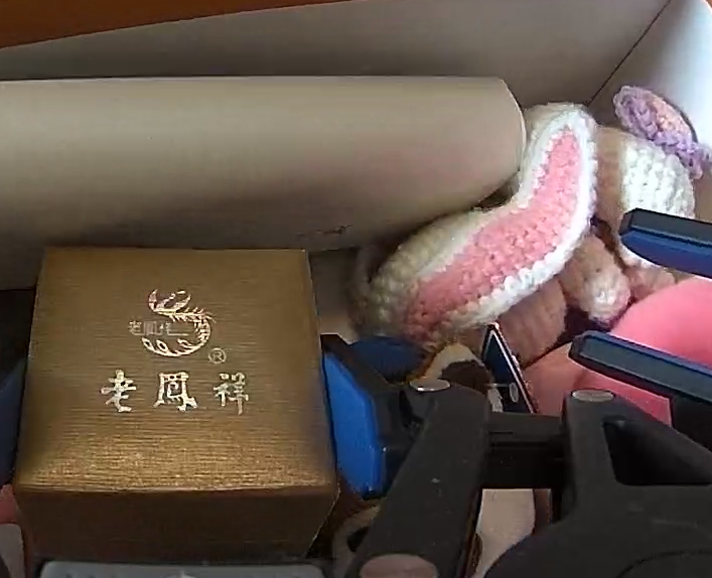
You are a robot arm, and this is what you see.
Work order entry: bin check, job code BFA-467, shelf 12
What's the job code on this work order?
The job code is BFA-467.
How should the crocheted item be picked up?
Gently, without snagging the yarn.
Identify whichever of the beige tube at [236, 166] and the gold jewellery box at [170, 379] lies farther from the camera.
The beige tube
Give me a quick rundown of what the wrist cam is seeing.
The view is into a pale-walled container holding a mix of items. A gold-brown box with Chinese lettering sits at the front left between blue-padded gripper fingers, with a beige cylinder behind it. On the right there's a crocheted piece in pink and white, something smooth and pink, and more blue-tipped black gripper parts.
